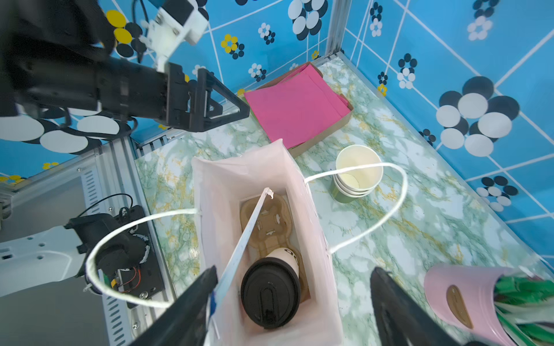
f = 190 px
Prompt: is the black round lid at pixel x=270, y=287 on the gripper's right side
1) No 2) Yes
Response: 1

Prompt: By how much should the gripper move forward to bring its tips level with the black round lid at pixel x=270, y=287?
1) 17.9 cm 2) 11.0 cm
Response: 2

